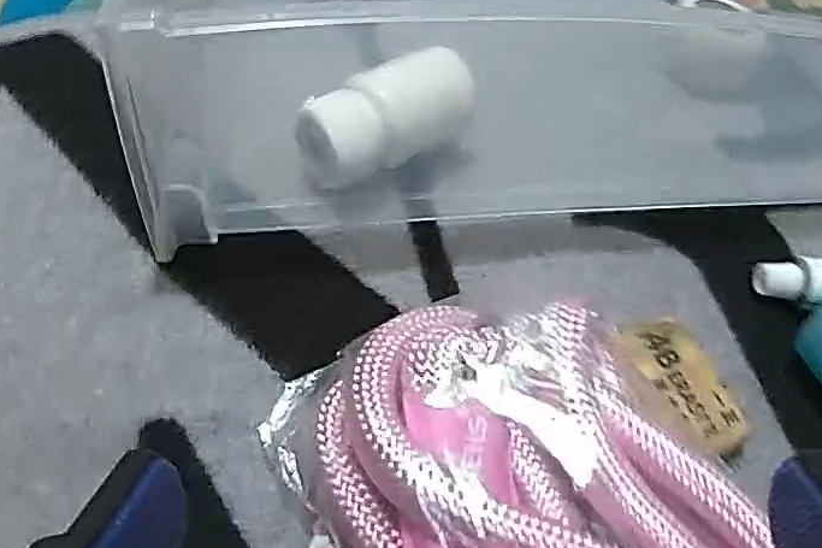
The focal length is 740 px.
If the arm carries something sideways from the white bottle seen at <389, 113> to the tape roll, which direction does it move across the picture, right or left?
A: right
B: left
A

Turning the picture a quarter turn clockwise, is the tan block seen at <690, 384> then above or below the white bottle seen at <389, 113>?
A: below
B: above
A

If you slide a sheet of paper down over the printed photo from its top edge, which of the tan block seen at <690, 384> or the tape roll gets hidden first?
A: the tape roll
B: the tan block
A

